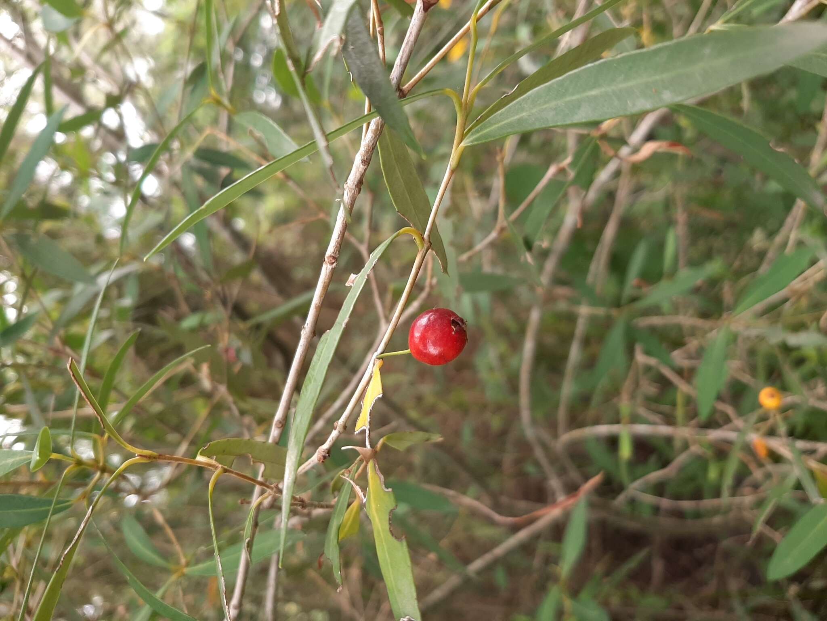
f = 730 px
### Along its longest axis, how long is the green leaf at column 316, row 385, in cm? Number only.
6.9

### Quick one: is the ripe red fruit at column 437, row 336 under 3 cm wide?
yes

### Tell me how far it is between the ripe red fruit at column 437, row 336 and the yellowing leaf at column 370, row 402. Answer in cm. Number only.
2.4

### Which one is farther, camera-wise: the ripe red fruit at column 437, row 336 or the green leaf at column 316, row 385?
ripe red fruit

